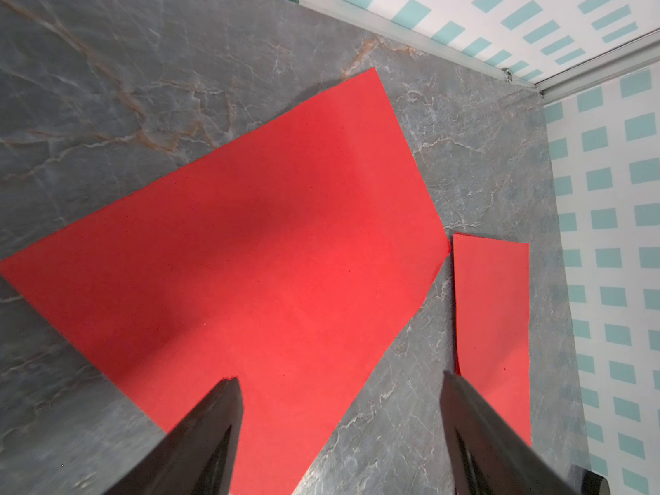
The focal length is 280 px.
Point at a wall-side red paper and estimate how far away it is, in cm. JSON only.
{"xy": [260, 270], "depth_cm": 13.5}
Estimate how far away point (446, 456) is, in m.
0.215
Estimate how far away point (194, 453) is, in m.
0.068
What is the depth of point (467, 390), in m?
0.083
